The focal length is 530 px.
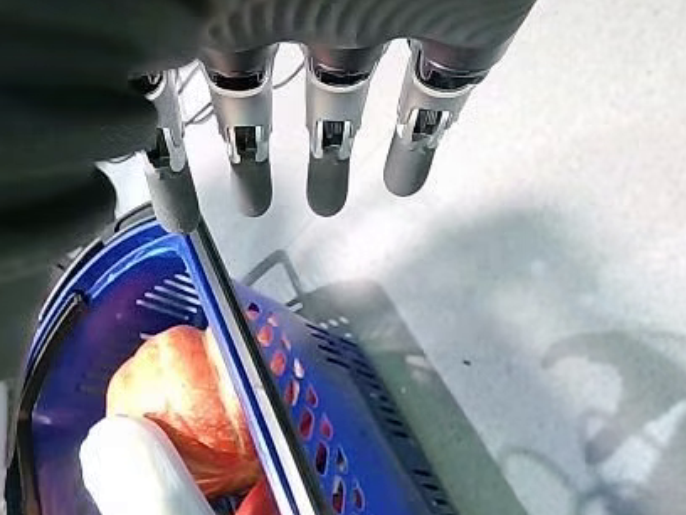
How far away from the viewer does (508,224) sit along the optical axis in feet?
2.17

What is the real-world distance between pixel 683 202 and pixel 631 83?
0.500ft

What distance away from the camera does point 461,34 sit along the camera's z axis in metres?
0.10

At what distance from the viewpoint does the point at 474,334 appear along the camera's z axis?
63.2cm

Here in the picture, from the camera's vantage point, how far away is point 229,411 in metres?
0.43

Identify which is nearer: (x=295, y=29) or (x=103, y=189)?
(x=103, y=189)

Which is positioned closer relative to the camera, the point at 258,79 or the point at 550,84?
the point at 258,79

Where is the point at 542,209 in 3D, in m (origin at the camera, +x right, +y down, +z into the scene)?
(0.222, -0.050, 0.652)

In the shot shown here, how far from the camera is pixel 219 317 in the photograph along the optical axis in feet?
1.10

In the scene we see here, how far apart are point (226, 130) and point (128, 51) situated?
0.293 feet

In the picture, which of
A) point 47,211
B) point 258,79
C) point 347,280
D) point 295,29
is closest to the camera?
point 47,211

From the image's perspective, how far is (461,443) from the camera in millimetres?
597

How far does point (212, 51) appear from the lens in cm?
11.1

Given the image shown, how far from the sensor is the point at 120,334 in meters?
0.52

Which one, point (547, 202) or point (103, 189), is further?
point (547, 202)

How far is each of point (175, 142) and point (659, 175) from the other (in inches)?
23.67

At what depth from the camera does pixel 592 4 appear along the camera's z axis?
0.72 metres

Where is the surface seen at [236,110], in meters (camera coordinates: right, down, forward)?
(-0.027, -0.036, 0.138)

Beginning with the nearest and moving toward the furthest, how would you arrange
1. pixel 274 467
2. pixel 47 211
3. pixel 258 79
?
pixel 47 211
pixel 258 79
pixel 274 467

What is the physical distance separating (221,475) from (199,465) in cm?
2.2

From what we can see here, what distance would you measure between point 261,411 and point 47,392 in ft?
1.08

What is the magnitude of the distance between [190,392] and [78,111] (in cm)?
40.0

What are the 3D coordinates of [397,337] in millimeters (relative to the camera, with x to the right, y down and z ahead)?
(68, 101, 676)
